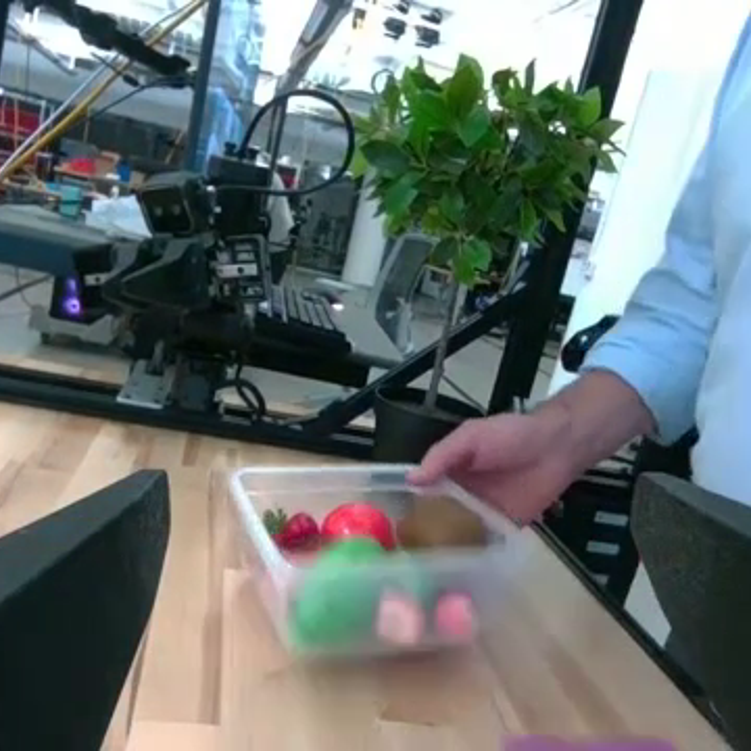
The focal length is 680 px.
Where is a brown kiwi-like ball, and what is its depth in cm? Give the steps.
Location: (437, 524)
Endpoints: (396, 524), (480, 520)
Size in pixels = √((480 − 396)² + (524 − 520)²) = 84 px
Physical size ≈ 6.2 cm
Depth = focal length × physical size ÷ size in pixels = 680 × 6.2 ÷ 84 = 50.2 cm
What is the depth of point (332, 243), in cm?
410.3
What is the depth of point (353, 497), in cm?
51.9
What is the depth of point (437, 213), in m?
0.628
